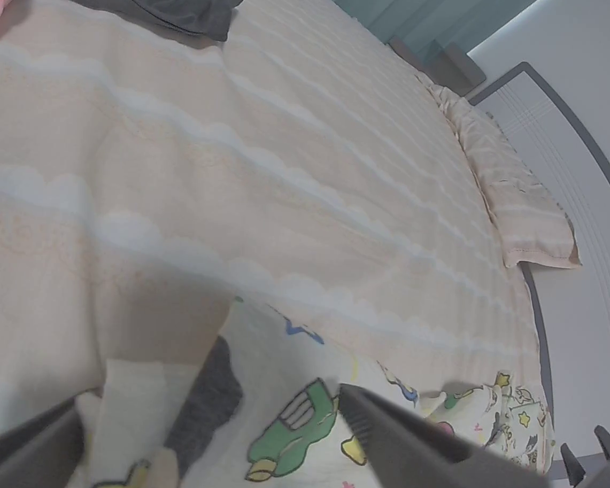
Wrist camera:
How much extra depth does the spot at pixel (378, 301) have over the spot at pixel (29, 275) (m)?
around 0.128 metres

How much distance separates the camera from the spot at pixel (152, 311) (m)?
around 0.090 metres

Could you check if the spot at pixel (161, 312) is closer to the camera than 0.06 metres?
nope

Distance of the spot at pixel (25, 302) from the lens (m)?
around 0.059 metres

What's the depth to the spot at pixel (264, 131) (m)?
around 0.179 metres

Estimate the distance between the camera and the spot at pixel (35, 268). I need it in m.
around 0.064 metres

